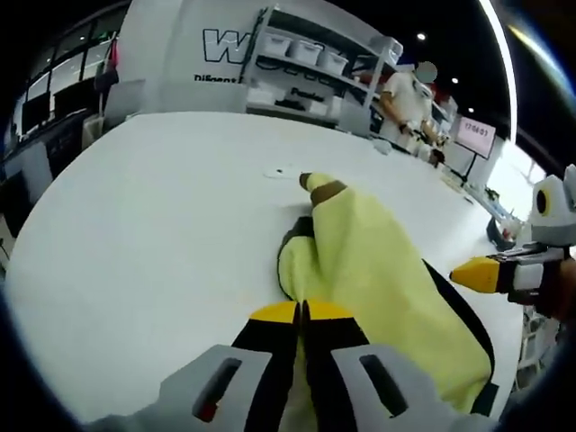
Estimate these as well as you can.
Find the white table and give the pixel.
(162, 234)
